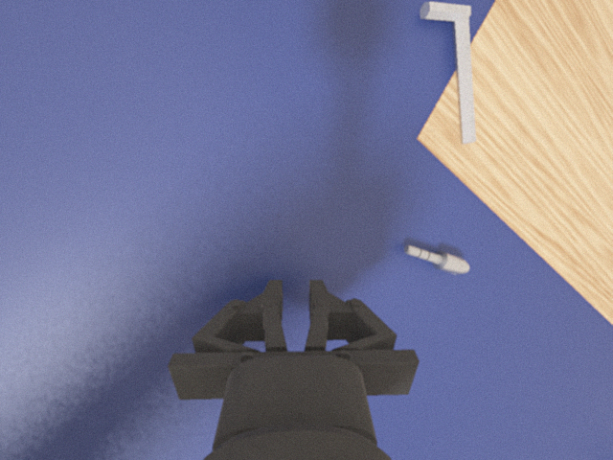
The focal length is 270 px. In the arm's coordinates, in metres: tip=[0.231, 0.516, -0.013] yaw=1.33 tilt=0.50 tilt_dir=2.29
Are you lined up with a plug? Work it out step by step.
Plug: pixel (440, 260)
Where the gripper would land: (288, 286)
Offset right in the picture ≈ 0.105 m
Offset up in the picture ≈ 0.010 m
Picture right, in the arm's axes = (cos(yaw), sin(yaw)) = (cos(1.33), sin(1.33)) = (0.238, 0.971)
Picture up, in the arm's axes = (-sin(yaw), cos(yaw)) = (-0.971, 0.238)
Move = offset right × picture right + offset up × picture up = 0.105 × (0.238, 0.971) + 0.010 × (-0.971, 0.238) = (0.015, 0.104) m
Goal = tip + move = (0.231, 0.516) + (0.015, 0.104) = (0.246, 0.620) m
Distance to move = √(0.015² + 0.104²) = 0.105 m
Lined up (within 0.02 m)? 0.105 ≥ 0.02, so no
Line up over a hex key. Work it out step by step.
Hex key: pixel (461, 60)
Where the gripper would land: (288, 286)
Offset right in the picture ≈ 0.118 m
Offset up in the picture ≈ 0.143 m
Picture right, in the arm's axes = (cos(yaw), sin(yaw)) = (cos(1.33), sin(1.33)) = (0.238, 0.971)
Picture up, in the arm's axes = (-sin(yaw), cos(yaw)) = (-0.971, 0.238)
Move = offset right × picture right + offset up × picture up = 0.118 × (0.238, 0.971) + 0.143 × (-0.971, 0.238) = (-0.111, 0.149) m
Goal = tip + move = (0.231, 0.516) + (-0.111, 0.149) = (0.120, 0.665) m
Distance to move = √((-0.111)² + 0.149²) = 0.186 m
Lined up to begin with (within 0.02 m)? 0.186 ≥ 0.02, so no
